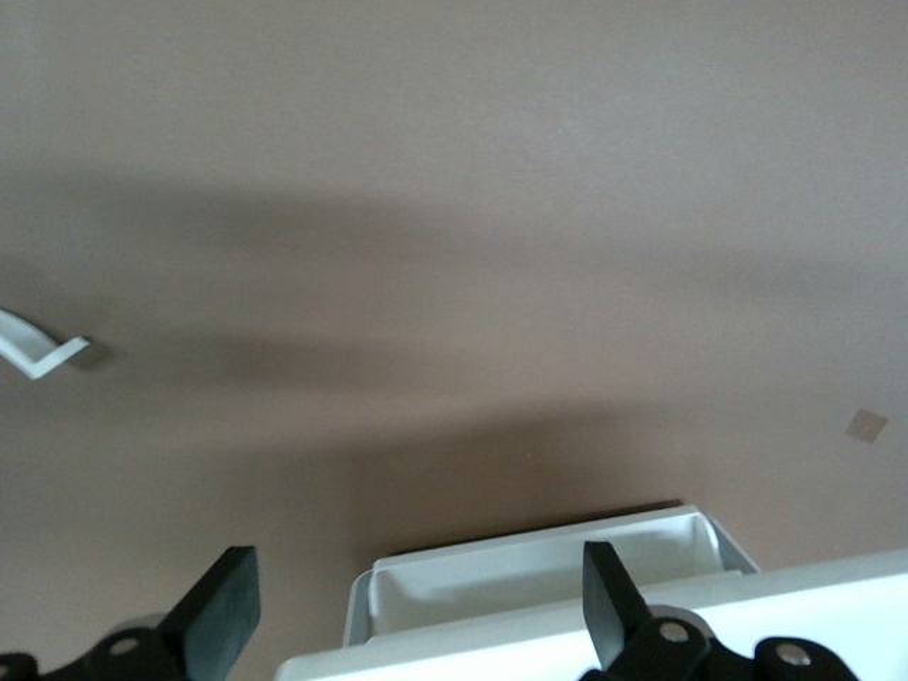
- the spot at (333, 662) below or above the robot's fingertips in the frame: below
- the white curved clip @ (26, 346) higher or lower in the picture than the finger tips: higher
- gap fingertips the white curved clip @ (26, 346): 31.0 cm
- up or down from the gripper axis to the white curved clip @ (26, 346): up
